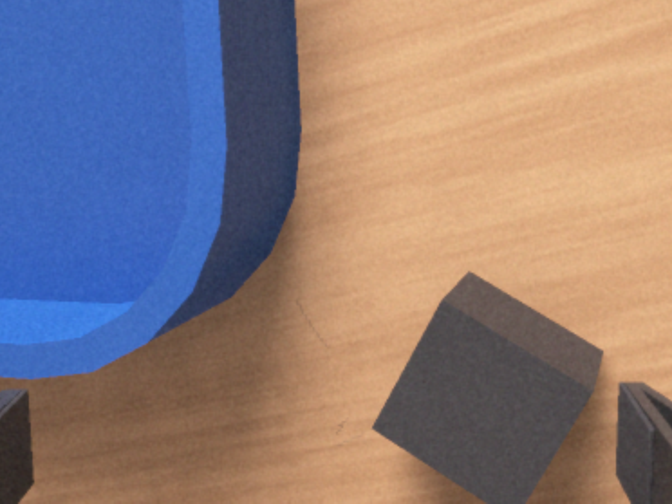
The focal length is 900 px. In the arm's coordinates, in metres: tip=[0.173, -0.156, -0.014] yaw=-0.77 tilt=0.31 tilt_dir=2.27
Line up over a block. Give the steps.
Block: pixel (490, 392)
Where the gripper would land: (412, 340)
Offset right in the image ~ 0.022 m
Offset up in the image ~ -0.001 m
Image right, in the arm's axes = (cos(yaw), sin(yaw)) = (cos(-0.77), sin(-0.77)) = (0.718, -0.696)
Image up, in the arm's axes = (-sin(yaw), cos(yaw)) = (0.696, 0.718)
Move = offset right * image right + offset up * image up = 0.022 * (0.718, -0.696) + (-0.001) * (0.696, 0.718) = (0.015, -0.016) m
Goal = tip + move = (0.173, -0.156) + (0.015, -0.016) = (0.188, -0.172) m
Distance to move = sqrt(0.015**2 + (-0.016)**2) = 0.022 m
Lined up already (within 0.02 m)? 0.022 >= 0.02, so no
